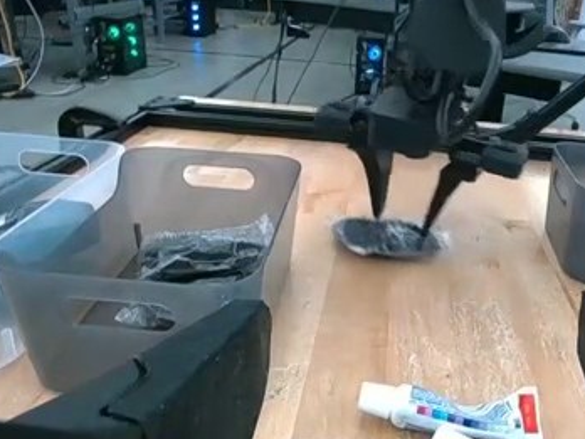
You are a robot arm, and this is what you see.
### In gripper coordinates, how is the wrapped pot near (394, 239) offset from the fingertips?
0.7 centimetres right; 13.2 centimetres down; 35.5 centimetres forward.

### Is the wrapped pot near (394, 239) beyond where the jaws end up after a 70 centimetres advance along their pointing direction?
No.

